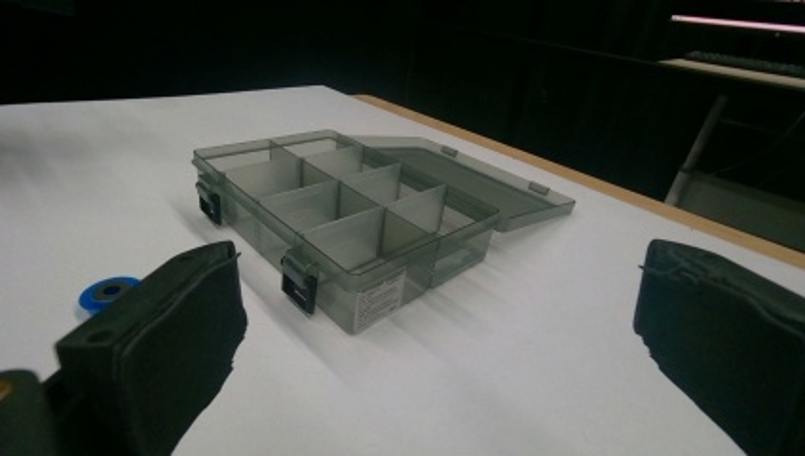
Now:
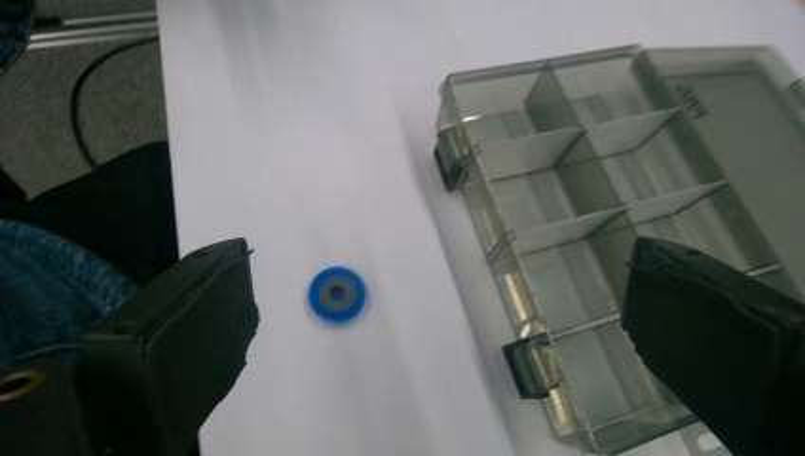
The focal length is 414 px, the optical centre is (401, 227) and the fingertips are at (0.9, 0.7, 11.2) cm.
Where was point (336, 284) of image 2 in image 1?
[110, 285]
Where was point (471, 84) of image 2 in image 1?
[219, 158]
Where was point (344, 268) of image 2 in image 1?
[119, 277]
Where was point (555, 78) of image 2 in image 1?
[284, 150]
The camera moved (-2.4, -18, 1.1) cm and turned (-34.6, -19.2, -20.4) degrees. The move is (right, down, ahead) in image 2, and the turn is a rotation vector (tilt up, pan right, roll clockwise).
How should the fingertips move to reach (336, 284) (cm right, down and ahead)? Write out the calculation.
Same point in image 1: (110, 285)
Lens distortion: small
Without the rotation = (110, 285) rotated by (34.6, 19.2, 20.4) degrees = (297, -53)
Disparity in y = -53 − 284 = -337 px
Pixels from centre = -53 − 227 = -280 px
Depth = (focal length × move down − pixels from centre × move ahead) / disparity = (414 × (-18) − (-280) × 1.1) / (-337) = (-7452 − (-308)) / (-337) = -7144 / (-337) = 21.2 cm
Right of the camera = (x − centre x) × depth / focal length = (336 − 401) × 21.2 / 414 = -3.3 cm
Down from the camera = (y − centre y) × depth / focal length = (284 − 227) × 21.2 / 414 = 2.9 cm
From the fingertips = (right, down, depth) − fingertips = (-3.3, 2.9, 21.2) − (0.9, 0.7, 11.2) = (-4.2, 2.2, 10.0) cm
Between the fingers? no
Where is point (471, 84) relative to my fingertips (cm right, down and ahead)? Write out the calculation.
Same point in image 1: (219, 158)
Lens distortion: small
Without the rotation = (219, 158) rotated by (34.6, 19.2, 20.4) degrees = (430, -208)
Disparity in y = -208 − 84 = -292 px
Pixels from centre = -208 − 227 = -435 px
Depth = (focal length × move down − pixels from centre × move ahead) / disparity = (414 × (-18) − (-435) × 1.1) / (-292) = (-7452 − (-478.5)) / (-292) = -6973.5 / (-292) = 23.9 cm
Right of the camera = (x − centre x) × depth / focal length = (471 − 401) × 23.9 / 414 = 4.0 cm
Down from the camera = (y − centre y) × depth / focal length = (84 − 227) × 23.9 / 414 = -8.3 cm
From the fingertips = (right, down, depth) − fingertips = (4.0, -8.3, 23.9) − (0.9, 0.7, 11.2) = (3.1, -9.0, 12.7) cm
Between the fingers? no
